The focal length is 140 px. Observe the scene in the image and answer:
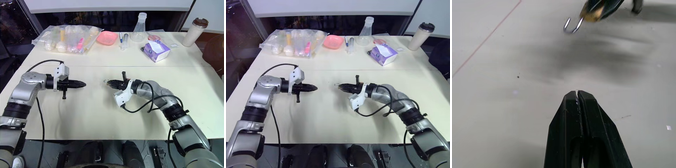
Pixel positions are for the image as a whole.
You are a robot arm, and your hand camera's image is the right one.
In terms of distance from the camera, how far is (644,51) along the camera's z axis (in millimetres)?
216

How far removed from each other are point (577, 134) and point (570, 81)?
125 millimetres

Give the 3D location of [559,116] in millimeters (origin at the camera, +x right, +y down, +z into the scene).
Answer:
(-2, 16, 71)

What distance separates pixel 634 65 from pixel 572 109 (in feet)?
0.543

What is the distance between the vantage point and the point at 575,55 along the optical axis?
0.683 feet

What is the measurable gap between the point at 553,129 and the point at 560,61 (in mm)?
147

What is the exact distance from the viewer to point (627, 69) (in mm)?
194

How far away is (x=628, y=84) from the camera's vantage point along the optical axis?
0.179 meters

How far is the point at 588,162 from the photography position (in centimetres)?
6.4

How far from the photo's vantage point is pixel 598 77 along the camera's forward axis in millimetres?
185

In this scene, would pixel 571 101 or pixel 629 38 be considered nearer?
pixel 571 101

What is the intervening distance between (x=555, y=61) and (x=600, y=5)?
0.094 metres

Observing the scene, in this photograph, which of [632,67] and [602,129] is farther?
[632,67]

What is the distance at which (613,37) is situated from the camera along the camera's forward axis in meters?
0.232

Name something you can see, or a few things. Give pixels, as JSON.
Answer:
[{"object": "silvery shackle", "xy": [571, 29]}]

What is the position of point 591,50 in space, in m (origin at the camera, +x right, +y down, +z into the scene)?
(0.043, -0.054, 0.215)

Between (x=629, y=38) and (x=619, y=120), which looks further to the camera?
(x=629, y=38)

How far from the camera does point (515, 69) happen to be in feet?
0.641
